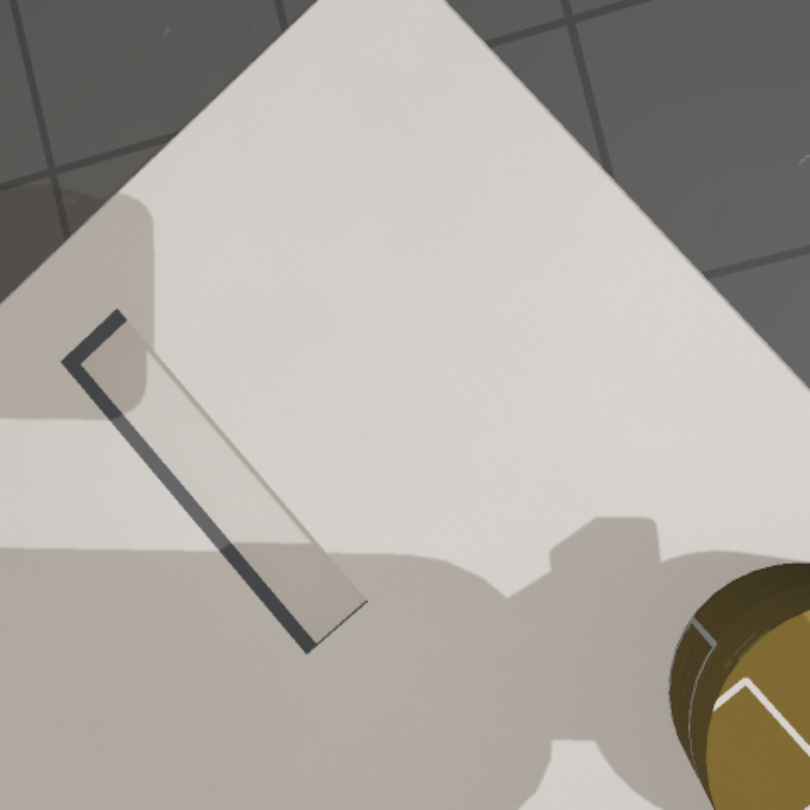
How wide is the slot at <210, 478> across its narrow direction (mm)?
13
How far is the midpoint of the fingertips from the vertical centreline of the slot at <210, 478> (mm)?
41
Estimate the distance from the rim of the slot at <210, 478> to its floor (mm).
8
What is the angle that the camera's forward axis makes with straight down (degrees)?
6
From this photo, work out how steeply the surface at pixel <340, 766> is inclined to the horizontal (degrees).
0
